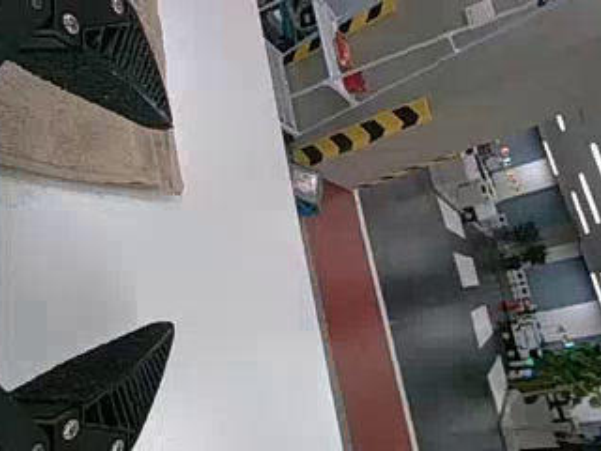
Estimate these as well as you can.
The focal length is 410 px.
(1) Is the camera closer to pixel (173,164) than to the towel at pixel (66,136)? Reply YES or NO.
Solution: NO
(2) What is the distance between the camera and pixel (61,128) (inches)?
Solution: about 10.5in
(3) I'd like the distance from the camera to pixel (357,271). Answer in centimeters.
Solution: about 274.3cm
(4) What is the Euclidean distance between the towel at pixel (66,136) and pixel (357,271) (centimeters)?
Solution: about 255.9cm
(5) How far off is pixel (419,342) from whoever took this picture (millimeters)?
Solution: about 3484mm
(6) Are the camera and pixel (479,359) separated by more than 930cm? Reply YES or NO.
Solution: NO
